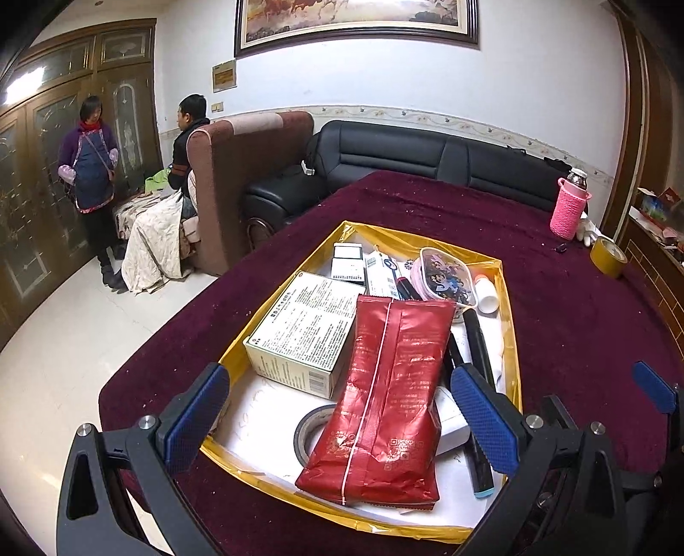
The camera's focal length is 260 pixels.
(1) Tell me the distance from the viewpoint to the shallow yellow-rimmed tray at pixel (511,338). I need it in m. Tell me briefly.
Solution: I'd say 0.199 metres.
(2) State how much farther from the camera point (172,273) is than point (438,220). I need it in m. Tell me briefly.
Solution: Depth difference is 0.963 metres.
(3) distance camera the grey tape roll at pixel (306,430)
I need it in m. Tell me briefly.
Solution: The camera is 0.161 metres from the grey tape roll at pixel (306,430).
